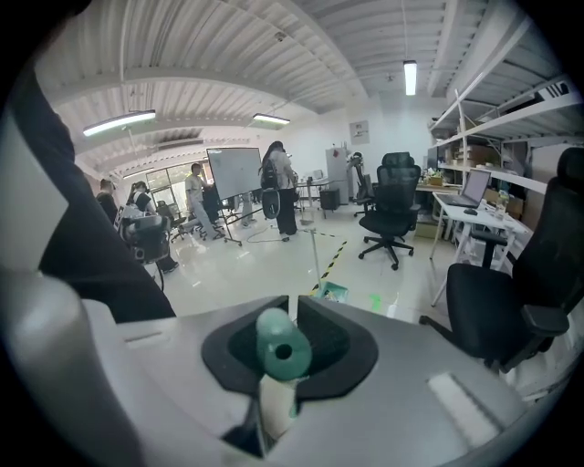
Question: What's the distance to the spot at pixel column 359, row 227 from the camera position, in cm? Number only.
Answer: 230.9

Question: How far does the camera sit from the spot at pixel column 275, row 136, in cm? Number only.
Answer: 476.8

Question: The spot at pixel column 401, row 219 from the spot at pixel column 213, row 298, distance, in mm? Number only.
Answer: 2225

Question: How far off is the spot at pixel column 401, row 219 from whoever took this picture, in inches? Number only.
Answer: 49.9

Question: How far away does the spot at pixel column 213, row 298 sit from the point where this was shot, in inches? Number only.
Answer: 51.2

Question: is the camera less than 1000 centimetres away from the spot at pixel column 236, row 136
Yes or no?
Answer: yes

